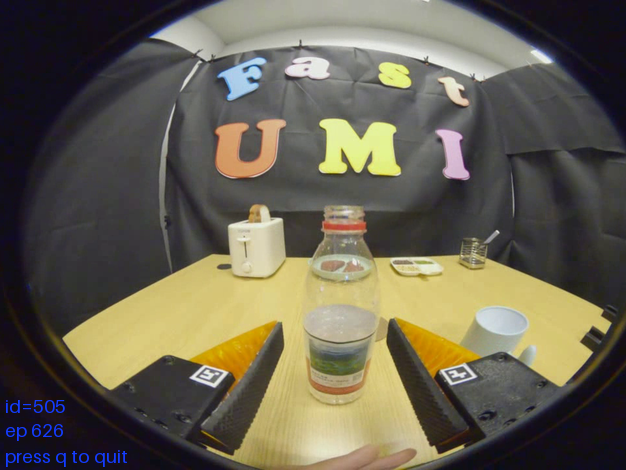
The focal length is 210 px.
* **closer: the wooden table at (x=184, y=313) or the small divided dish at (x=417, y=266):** wooden table
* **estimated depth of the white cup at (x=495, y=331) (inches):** 5.2
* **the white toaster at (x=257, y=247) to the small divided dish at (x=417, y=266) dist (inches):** 18.6
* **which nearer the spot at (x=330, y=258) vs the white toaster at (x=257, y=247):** spot at (x=330, y=258)
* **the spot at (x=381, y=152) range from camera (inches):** 31.3
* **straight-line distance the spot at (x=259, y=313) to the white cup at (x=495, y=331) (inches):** 15.0
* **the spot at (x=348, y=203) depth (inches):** 31.7
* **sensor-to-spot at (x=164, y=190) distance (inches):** 31.4
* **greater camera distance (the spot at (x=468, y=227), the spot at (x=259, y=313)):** spot at (x=468, y=227)
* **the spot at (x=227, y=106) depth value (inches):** 30.5
